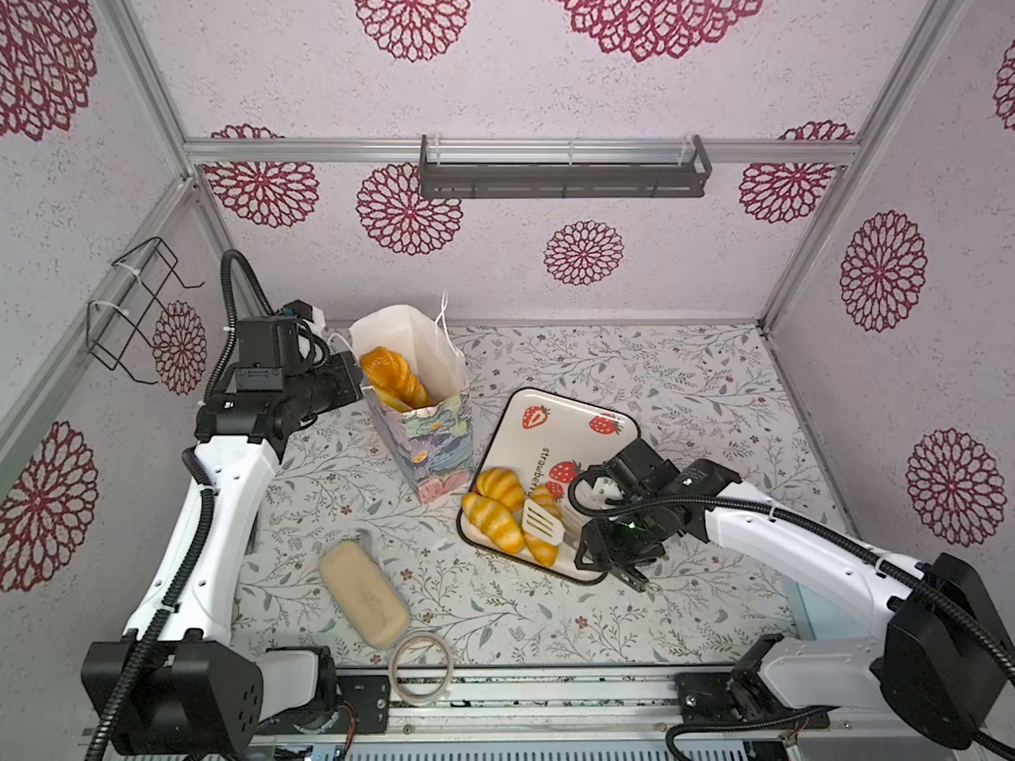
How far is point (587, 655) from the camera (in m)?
0.803
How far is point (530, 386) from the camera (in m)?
1.123
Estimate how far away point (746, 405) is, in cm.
109.9
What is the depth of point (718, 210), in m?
1.068
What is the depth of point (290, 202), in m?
1.040
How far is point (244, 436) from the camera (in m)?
0.503
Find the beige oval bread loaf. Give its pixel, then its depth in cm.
(356, 585), 83.3 cm
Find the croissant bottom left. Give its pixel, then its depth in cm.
(494, 521), 88.1 cm
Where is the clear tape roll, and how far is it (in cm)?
(441, 692), 75.7 cm
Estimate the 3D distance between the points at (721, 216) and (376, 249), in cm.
70.9
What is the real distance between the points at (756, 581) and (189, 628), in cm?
82.0
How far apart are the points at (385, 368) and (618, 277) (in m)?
0.576
